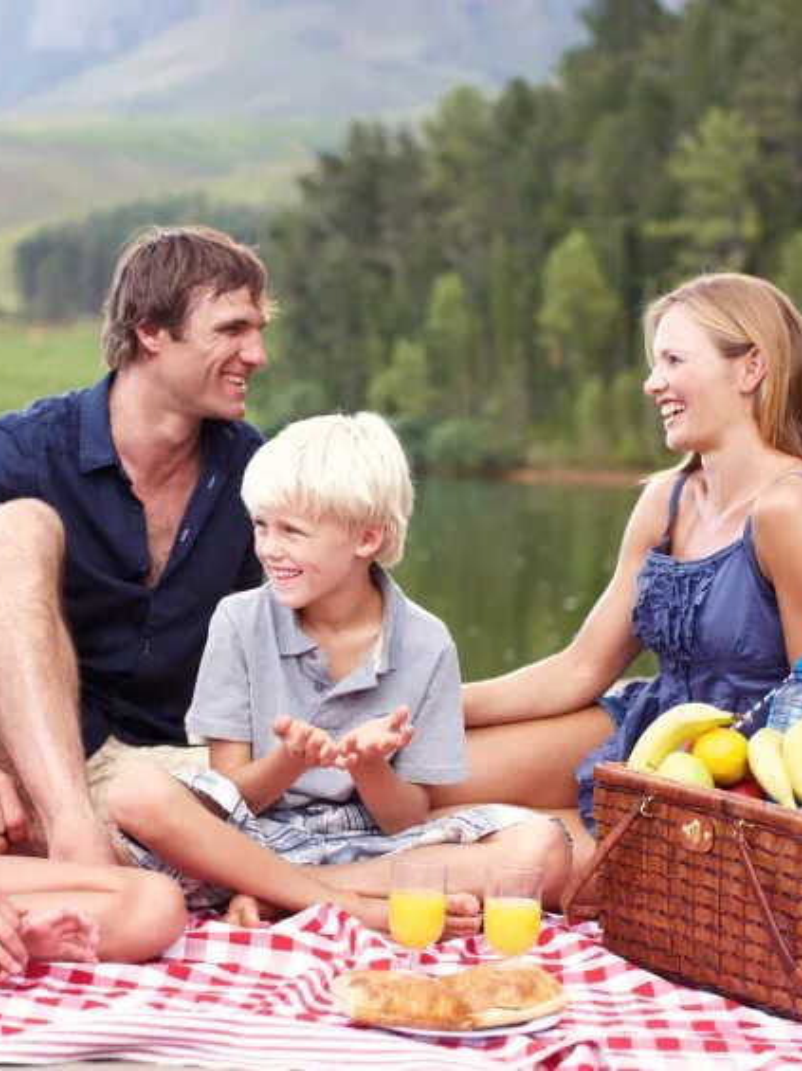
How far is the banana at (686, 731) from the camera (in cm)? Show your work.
Opposite edges: (630, 768), (725, 710)
Physical size ≈ 15.5 cm
Size in pixels = √((725 - 630)² + (768 - 710)²) = 111 px
Focal length ≈ 2020 px
Distance = focal length × physical size / size in pixels = 2020 × 15.5 / 111 = 282.1 cm
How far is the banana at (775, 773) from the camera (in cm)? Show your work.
Opposite edges: (765, 727), (781, 805)
Physical size ≈ 10.5 cm
Size in pixels = √((781 - 765)² + (805 - 727)²) = 80 px
Distance = focal length × physical size / size in pixels = 2020 × 10.5 / 80 = 265.1 cm
